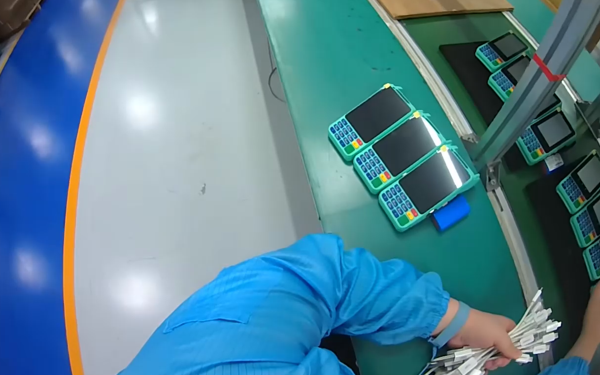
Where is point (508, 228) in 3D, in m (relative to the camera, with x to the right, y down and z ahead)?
(0.364, 0.084, 0.437)

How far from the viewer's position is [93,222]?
1.249m

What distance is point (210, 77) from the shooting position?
159.0cm

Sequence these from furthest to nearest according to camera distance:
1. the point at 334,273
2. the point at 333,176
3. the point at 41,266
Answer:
the point at 41,266
the point at 333,176
the point at 334,273

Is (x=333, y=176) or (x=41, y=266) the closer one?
(x=333, y=176)

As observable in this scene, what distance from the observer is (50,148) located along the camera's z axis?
5.177 ft

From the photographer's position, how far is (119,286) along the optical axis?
110.0cm

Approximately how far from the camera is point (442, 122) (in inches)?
20.70

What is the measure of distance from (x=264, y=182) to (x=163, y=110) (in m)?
0.756

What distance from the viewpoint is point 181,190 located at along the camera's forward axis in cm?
132.9

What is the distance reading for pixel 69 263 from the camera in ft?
3.867

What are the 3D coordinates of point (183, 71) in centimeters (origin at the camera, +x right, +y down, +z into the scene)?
(-69.8, -68.0, 162.3)

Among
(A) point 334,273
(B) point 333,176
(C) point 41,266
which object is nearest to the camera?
(A) point 334,273

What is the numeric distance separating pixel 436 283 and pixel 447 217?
12.0 centimetres

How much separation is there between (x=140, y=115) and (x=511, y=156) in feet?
5.660

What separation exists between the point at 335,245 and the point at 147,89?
5.512 feet

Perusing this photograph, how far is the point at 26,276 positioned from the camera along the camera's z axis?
1187 millimetres

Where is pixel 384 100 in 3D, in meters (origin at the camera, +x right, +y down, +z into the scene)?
(0.229, -0.229, 0.773)

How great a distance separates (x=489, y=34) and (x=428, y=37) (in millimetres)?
208

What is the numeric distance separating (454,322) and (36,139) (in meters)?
2.520

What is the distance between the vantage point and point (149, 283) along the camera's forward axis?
1112mm
